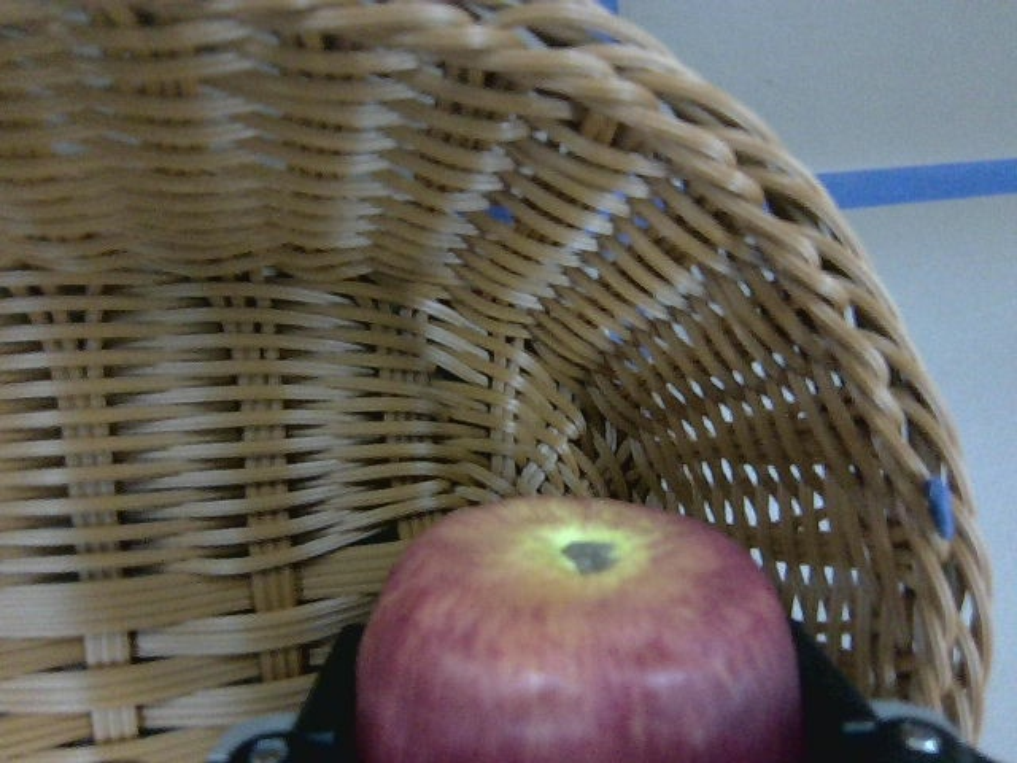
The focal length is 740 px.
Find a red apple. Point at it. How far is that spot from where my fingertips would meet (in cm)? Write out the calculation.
Where the fingertips would meet: pixel (566, 647), depth ≈ 16.0 cm
Red apple: pixel (582, 635), depth ≈ 11.5 cm
Ahead = object depth − fingertip depth = 11.5 − 16.0 = -4.5 cm
Right of the fingertips ≈ -0.1 cm
Down from the fingertips ≈ -1.8 cm
Distance = √(ahead² + right² + down²) = √((-4.5)² + (-0.1)² + (-1.8)²) = 4.8 cm
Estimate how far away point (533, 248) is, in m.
0.146
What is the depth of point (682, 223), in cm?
13.3
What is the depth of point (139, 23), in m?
0.102
